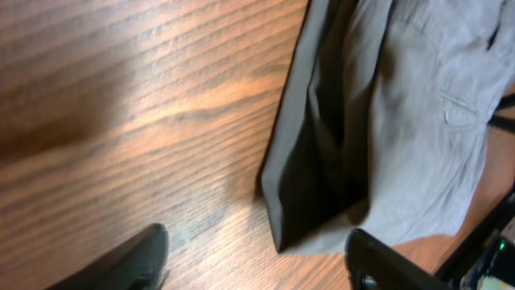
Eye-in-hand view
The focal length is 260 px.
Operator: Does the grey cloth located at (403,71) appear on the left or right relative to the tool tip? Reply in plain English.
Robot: Right, that's it.
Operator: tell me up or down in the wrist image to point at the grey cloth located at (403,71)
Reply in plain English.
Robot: Up, in the camera frame.
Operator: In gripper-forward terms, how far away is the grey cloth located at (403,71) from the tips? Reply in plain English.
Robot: Roughly 8cm ahead of the tips.
